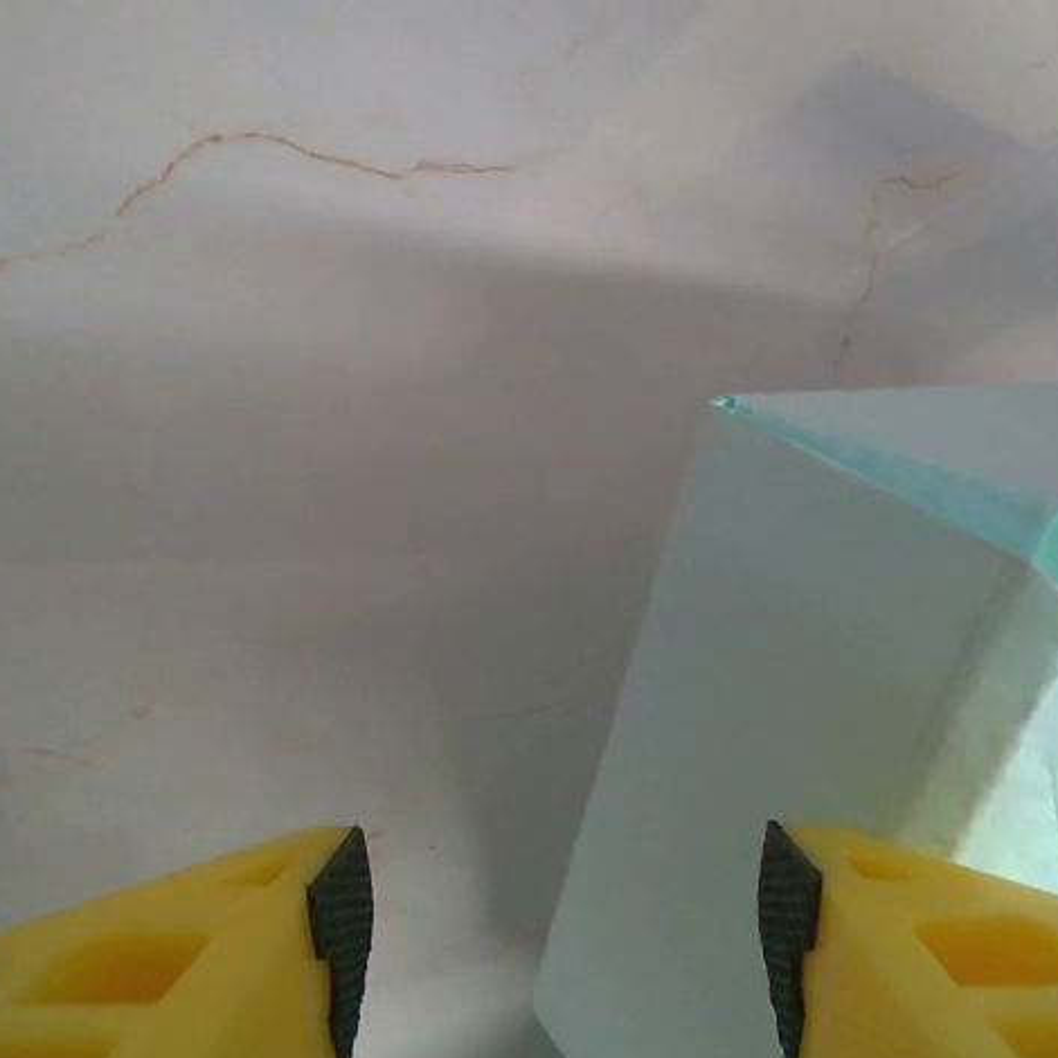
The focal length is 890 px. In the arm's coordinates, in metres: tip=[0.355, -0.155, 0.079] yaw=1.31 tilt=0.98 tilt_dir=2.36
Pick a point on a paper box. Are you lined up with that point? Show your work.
Paper box: at (894, 541)
Where the gripper would land, going straight down: (332, 870)
Error right in the image ≈ 0.017 m
Error up in the image ≈ 0.032 m
Image right, in the arm's axes = (cos(yaw), sin(yaw)) = (cos(1.31), sin(1.31)) = (0.258, 0.966)
Image up, in the arm's axes = (-sin(yaw), cos(yaw)) = (-0.966, 0.258)
Move = error right × image right + error up × image up = 0.017 × (0.258, 0.966) + 0.032 × (-0.966, 0.258) = (-0.027, 0.025) m
Target = tip + move = (0.355, -0.155) + (-0.027, 0.025) = (0.328, -0.130) m
Distance to move = √((-0.027)² + 0.025²) = 0.037 m
Lined up (within 0.02 m)? 0.037 ≥ 0.02, so no
